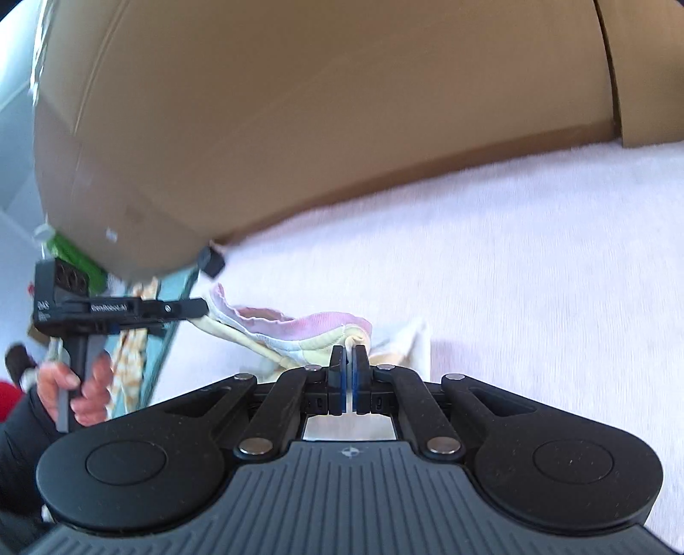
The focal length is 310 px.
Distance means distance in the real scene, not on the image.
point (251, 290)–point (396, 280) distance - 24 centimetres
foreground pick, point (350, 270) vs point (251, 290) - Point (350, 270)
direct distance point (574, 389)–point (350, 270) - 25 centimetres
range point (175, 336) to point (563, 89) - 69 centimetres
